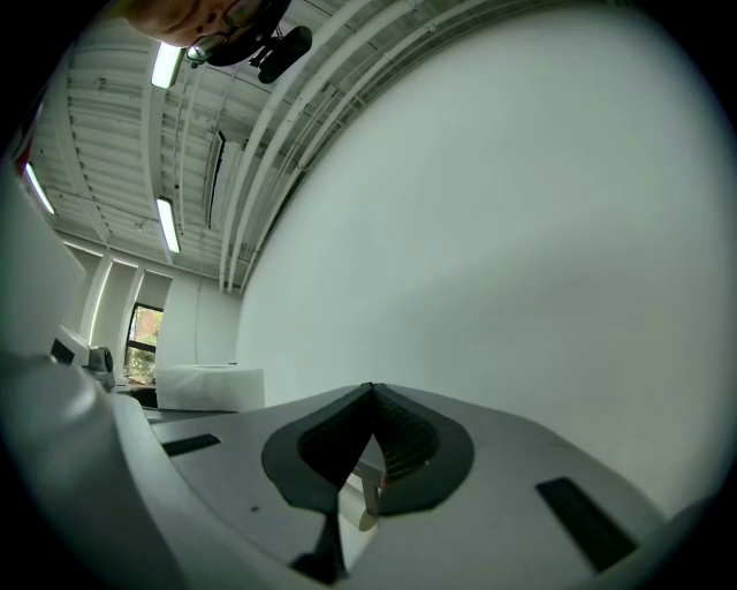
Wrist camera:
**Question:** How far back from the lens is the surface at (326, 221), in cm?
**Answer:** roughly 59.0 centimeters

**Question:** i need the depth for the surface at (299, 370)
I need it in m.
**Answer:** roughly 0.467 meters

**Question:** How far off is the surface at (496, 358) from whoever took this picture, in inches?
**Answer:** roughly 6.0 inches

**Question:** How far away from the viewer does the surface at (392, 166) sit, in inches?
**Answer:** roughly 15.0 inches

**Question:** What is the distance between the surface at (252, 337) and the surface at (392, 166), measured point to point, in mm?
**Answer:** roughly 1519 millimeters

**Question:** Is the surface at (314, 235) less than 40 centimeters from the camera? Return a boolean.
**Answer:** false

